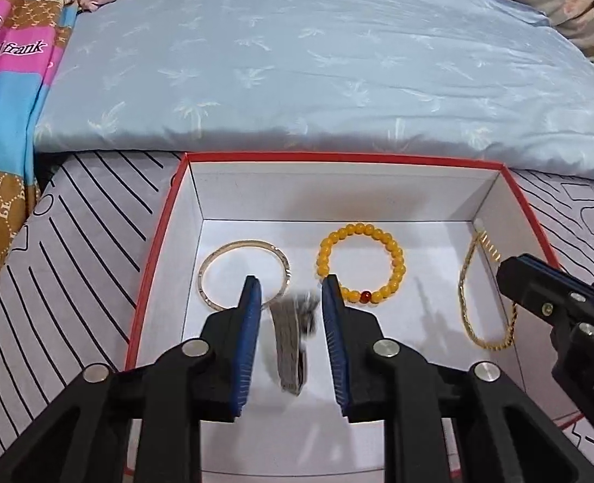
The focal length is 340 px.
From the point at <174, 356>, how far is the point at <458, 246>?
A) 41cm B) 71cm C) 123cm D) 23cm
D
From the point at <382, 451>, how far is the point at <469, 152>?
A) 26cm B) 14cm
A
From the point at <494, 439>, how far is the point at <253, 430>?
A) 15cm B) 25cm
A
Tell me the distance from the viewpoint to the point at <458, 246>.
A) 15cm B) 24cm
B
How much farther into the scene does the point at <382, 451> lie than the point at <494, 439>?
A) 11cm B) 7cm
A
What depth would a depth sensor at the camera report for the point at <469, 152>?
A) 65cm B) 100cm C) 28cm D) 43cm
C
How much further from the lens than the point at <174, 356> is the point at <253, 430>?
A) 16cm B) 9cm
B
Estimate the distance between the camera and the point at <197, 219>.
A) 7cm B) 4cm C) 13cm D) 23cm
D
